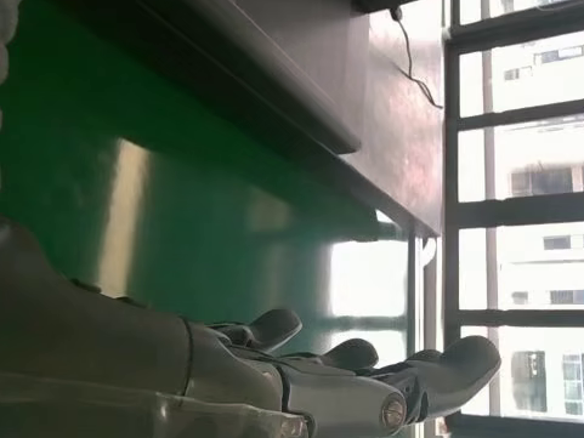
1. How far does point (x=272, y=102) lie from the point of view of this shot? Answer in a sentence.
It's about 41.1 centimeters away.
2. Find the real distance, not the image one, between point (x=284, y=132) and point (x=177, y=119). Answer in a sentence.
I get 10.2 centimeters.
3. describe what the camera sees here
A grey robotic hand is held over a shiny green surface with a grey edge beside it, and bright windows look out on a pale building.
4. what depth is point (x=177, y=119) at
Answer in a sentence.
Its depth is about 39.0 centimeters.
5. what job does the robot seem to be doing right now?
No clear task is visible; the hand is just held open with nothing in its grip.
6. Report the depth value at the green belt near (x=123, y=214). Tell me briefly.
Somewhere near 34.6 centimeters.
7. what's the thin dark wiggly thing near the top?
a cable or cord
